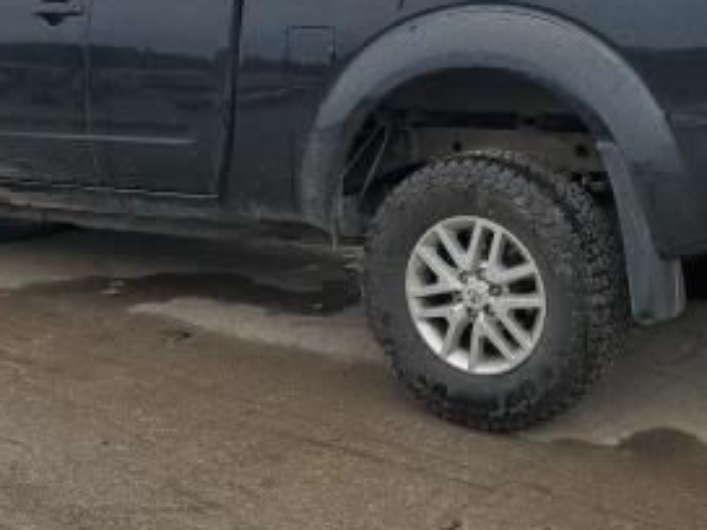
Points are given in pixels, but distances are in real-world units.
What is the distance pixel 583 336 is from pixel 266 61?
58.9 inches

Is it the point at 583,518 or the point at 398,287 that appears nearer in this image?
the point at 583,518

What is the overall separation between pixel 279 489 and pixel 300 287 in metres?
2.18

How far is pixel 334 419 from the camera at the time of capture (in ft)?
14.0

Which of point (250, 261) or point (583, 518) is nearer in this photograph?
point (583, 518)

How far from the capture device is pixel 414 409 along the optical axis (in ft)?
14.3

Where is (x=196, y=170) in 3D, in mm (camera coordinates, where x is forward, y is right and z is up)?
(4796, -579, 351)

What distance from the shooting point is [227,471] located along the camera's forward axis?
3847 mm

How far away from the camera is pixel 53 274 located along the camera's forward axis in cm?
604

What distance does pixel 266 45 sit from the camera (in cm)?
452

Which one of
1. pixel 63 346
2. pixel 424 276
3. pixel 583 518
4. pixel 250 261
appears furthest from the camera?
pixel 250 261

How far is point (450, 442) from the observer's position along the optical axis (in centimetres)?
408

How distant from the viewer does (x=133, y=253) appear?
21.1 feet

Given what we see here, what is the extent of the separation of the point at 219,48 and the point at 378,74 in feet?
2.35

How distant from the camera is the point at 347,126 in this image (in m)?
4.32

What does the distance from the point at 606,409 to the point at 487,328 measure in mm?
572

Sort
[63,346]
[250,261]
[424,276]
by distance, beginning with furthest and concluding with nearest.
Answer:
[250,261]
[63,346]
[424,276]

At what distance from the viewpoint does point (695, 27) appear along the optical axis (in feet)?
12.0

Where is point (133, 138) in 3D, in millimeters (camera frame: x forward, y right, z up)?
(4905, -828, 477)

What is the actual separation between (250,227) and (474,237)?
1.07 meters

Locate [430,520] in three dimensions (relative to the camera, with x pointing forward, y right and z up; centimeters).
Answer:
(354, 21, -68)

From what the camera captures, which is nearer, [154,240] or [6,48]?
[6,48]

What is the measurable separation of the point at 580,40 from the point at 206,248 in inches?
122
